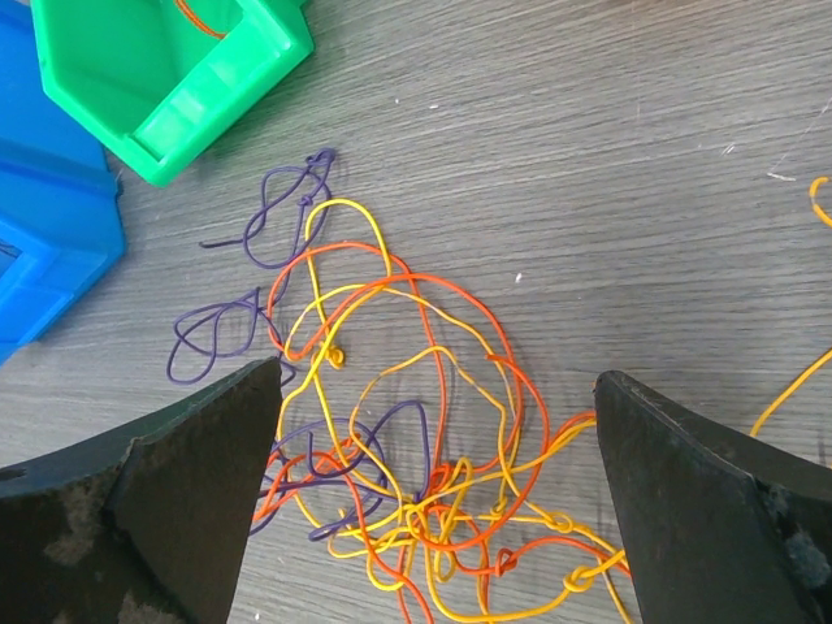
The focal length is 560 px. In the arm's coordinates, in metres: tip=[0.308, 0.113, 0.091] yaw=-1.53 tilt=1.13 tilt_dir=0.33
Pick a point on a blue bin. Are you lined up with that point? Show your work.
Blue bin: pixel (12, 150)
Where the gripper would land if it went straight down: (543, 386)
Offset right in the image ≈ -0.292 m
Offset up in the image ≈ 0.138 m
Image right, in the arm's axes = (cos(yaw), sin(yaw)) = (cos(-1.53), sin(-1.53)) = (0.041, -0.999)
Image up, in the arm's axes = (-sin(yaw), cos(yaw)) = (0.999, 0.041)
Move = offset right × image right + offset up × image up = -0.292 × (0.041, -0.999) + 0.138 × (0.999, 0.041) = (0.126, 0.297) m
Goal = tip + move = (0.308, 0.113) + (0.126, 0.297) = (0.434, 0.410) m
Length of the move = √(0.126² + 0.297²) = 0.323 m
Lined up (within 0.02 m)? 0.323 ≥ 0.02, so no
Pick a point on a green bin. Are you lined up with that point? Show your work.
Green bin: pixel (138, 100)
Where the gripper would land if it went straight down: (543, 386)
Offset right in the image ≈ -0.217 m
Offset up in the image ≈ 0.161 m
Image right, in the arm's axes = (cos(yaw), sin(yaw)) = (cos(-1.53), sin(-1.53)) = (0.041, -0.999)
Image up, in the arm's axes = (-sin(yaw), cos(yaw)) = (0.999, 0.041)
Move = offset right × image right + offset up × image up = -0.217 × (0.041, -0.999) + 0.161 × (0.999, 0.041) = (0.152, 0.223) m
Goal = tip + move = (0.308, 0.113) + (0.152, 0.223) = (0.460, 0.336) m
Length of the move = √(0.152² + 0.223²) = 0.270 m
Lined up (within 0.02 m)? 0.270 ≥ 0.02, so no
